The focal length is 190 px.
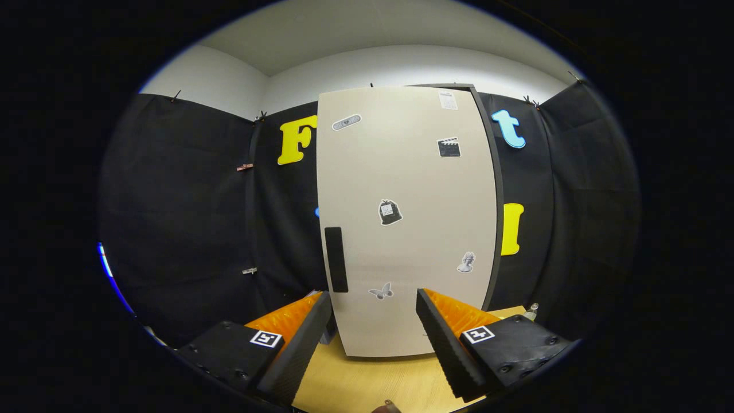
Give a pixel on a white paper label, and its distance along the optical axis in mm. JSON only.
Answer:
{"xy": [449, 100], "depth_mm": 294}

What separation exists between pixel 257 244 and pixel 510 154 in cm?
139.0

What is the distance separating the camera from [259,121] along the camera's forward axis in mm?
876

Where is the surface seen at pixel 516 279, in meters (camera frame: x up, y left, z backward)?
(-0.405, -0.784, -0.735)

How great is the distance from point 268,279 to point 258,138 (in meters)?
0.914

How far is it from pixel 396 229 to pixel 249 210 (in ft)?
2.849

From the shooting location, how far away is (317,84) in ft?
2.794

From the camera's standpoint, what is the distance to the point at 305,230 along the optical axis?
85.2cm

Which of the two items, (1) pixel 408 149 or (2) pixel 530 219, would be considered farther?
(2) pixel 530 219

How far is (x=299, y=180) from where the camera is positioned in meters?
0.844

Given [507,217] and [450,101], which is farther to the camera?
[507,217]

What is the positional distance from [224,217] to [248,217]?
15.2 centimetres

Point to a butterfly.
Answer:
(379,293)

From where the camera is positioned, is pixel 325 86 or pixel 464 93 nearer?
pixel 464 93

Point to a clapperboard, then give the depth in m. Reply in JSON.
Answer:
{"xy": [449, 147], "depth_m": 0.304}

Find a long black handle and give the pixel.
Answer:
(335,259)

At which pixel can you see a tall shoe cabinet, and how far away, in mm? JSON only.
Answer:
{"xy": [406, 229], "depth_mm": 319}

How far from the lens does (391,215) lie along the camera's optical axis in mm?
319

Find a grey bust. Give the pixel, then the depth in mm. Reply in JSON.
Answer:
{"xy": [467, 261], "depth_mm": 317}

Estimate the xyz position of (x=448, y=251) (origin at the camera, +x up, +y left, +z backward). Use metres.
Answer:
(-0.079, -0.139, -0.318)

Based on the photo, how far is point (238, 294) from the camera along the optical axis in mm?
676

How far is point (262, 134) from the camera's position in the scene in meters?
0.875

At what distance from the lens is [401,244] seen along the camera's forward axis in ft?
1.054
